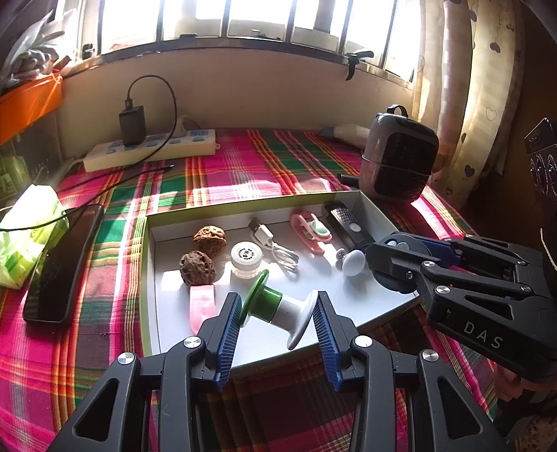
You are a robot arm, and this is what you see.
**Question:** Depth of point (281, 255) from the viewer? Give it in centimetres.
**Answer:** About 21.6 cm

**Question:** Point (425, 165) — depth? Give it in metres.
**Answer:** About 0.282 m

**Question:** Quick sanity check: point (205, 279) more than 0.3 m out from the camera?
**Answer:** No

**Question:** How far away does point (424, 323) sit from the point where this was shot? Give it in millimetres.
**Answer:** About 178 mm

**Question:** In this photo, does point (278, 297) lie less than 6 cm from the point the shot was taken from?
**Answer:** No

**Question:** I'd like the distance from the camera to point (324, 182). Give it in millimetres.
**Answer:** About 341 mm

